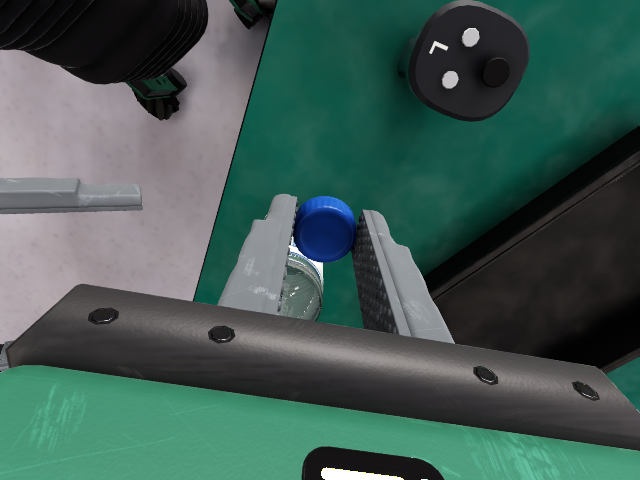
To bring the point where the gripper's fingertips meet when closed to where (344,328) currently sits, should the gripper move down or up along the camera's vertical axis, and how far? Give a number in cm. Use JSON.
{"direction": "down", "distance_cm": 2.5}

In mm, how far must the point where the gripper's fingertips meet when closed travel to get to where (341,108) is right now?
194

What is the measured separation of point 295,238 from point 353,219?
1.15 inches

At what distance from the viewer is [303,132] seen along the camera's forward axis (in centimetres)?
35.2

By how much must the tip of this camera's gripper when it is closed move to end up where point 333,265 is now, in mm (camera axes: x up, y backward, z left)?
(-36, -228, -12)

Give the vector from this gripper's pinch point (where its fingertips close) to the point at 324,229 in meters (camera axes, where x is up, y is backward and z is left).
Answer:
(-0.003, 0.009, 0.000)

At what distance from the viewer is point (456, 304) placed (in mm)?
431

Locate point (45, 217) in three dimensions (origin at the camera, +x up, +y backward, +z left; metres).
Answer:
(0.077, -1.280, 0.942)

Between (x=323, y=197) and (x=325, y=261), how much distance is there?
0.103ft

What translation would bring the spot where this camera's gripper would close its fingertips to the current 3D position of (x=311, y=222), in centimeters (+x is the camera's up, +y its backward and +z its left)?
(0.1, 1.1, 0.7)

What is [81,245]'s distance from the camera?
1327mm

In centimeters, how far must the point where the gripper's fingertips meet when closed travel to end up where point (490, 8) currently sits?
15.7

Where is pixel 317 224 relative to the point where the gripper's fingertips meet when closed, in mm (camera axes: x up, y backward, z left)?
(0, 10, 4)

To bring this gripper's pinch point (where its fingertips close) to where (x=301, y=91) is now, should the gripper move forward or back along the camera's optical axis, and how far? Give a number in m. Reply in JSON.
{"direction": "forward", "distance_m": 0.151}

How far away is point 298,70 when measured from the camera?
1.079ft

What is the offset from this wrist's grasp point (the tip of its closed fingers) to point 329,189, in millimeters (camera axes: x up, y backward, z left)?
(43, -190, -7)

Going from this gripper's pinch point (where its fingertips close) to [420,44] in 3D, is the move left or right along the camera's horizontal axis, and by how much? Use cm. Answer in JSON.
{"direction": "right", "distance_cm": 5.6}

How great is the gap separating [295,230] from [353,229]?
2.7cm

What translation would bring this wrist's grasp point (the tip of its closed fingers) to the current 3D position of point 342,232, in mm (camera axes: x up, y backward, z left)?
(-4, 8, -8)

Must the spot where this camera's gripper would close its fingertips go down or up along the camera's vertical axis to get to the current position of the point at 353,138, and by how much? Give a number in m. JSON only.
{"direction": "up", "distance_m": 0.089}
